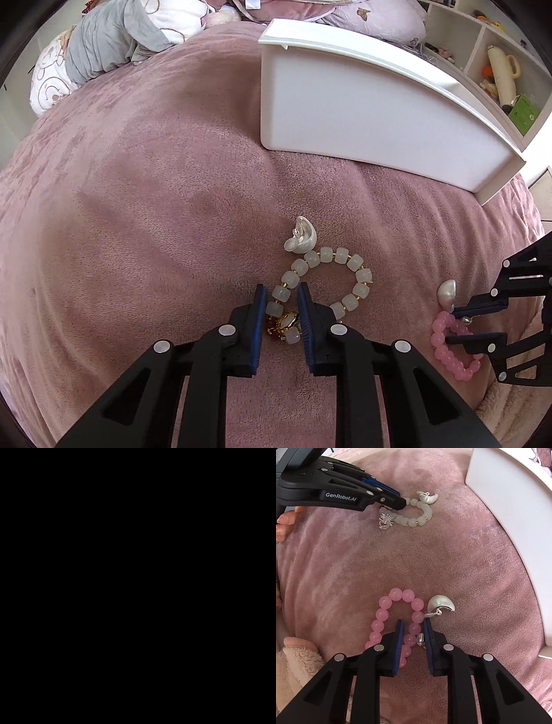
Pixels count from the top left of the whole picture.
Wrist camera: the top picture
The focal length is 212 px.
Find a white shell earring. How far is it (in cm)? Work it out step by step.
Position in the image: (304, 238)
Edges: (295, 253), (310, 222)
Size in the image = sqrt((310 - 295)^2 + (253 - 222)^2) = 34 px
Actual size: about 2.3 cm
Depth = focal length * actual size / size in the image = 212 * 2.3 / 34 = 14.3 cm
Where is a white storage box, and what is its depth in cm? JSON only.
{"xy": [380, 110], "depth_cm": 11.9}
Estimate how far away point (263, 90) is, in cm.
11.9
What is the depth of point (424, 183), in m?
0.175
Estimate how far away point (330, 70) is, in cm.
9.5
